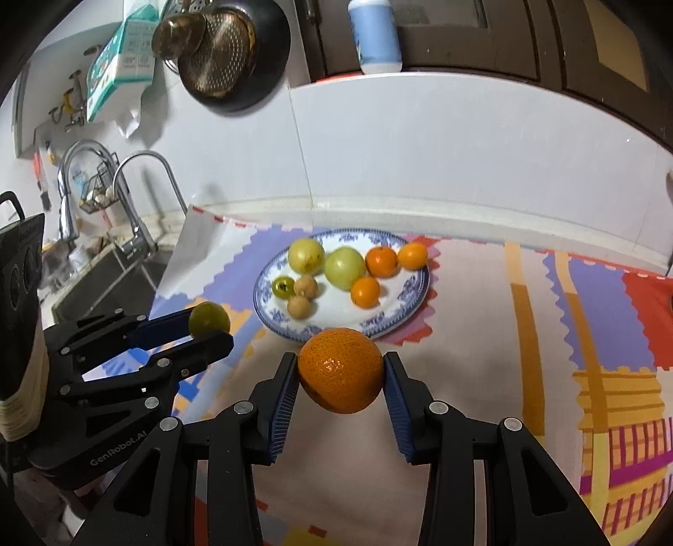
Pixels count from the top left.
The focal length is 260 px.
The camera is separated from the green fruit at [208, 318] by 14.3 cm.
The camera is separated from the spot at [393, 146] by 30.9 cm.
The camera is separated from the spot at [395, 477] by 15.1 cm.
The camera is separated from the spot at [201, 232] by 43.2 cm.
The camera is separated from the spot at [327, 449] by 17.7 cm.
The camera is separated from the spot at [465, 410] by 18.1 cm.
